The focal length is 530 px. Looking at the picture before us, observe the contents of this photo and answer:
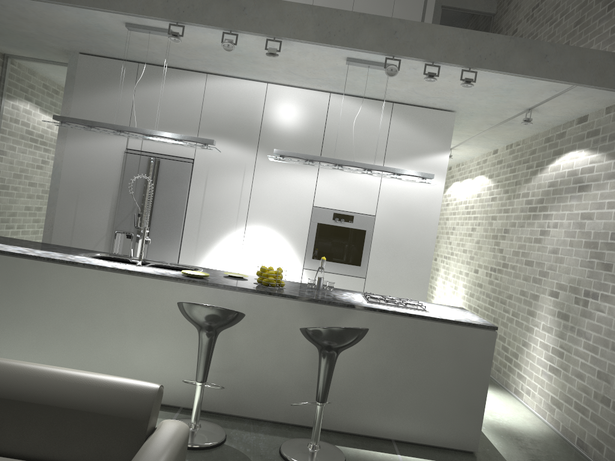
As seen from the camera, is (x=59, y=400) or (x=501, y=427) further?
(x=501, y=427)

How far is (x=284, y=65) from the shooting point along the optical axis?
16.9ft

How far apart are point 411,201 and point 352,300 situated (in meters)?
2.04

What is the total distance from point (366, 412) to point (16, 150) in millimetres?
5271

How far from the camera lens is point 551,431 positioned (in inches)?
190

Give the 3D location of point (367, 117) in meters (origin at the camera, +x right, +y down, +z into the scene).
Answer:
(0.66, -1.24, 5.86)

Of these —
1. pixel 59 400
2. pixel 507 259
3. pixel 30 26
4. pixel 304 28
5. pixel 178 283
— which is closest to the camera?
pixel 59 400

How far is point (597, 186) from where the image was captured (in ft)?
15.7

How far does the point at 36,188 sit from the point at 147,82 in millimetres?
2028

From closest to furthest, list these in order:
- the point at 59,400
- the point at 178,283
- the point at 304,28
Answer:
the point at 59,400
the point at 178,283
the point at 304,28

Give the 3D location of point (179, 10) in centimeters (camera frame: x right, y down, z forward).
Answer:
(-105, -180, 435)

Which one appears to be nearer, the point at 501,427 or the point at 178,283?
the point at 178,283

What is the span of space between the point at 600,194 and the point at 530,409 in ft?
7.39

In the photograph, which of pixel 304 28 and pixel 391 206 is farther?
pixel 391 206

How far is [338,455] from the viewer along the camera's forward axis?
11.6ft

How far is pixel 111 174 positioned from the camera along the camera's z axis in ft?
19.3

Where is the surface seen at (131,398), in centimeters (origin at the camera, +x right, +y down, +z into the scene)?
(-77, 74, 233)

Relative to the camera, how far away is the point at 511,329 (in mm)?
6172

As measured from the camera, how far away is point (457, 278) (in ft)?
28.1

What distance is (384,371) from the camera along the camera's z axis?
13.1 feet

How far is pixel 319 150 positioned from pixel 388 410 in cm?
295

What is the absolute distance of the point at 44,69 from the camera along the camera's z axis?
6497 millimetres

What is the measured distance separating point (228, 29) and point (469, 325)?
3031 mm
